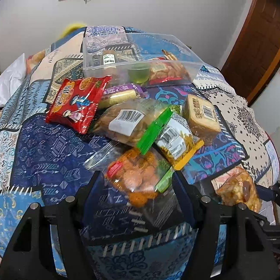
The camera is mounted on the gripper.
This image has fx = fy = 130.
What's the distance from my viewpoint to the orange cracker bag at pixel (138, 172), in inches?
5.6
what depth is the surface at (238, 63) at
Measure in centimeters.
129.2
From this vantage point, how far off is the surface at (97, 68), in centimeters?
18.1
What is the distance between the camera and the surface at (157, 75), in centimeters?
24.2
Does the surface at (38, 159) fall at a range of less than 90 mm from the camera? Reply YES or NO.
NO
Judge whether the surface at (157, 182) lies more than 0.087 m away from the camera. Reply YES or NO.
YES
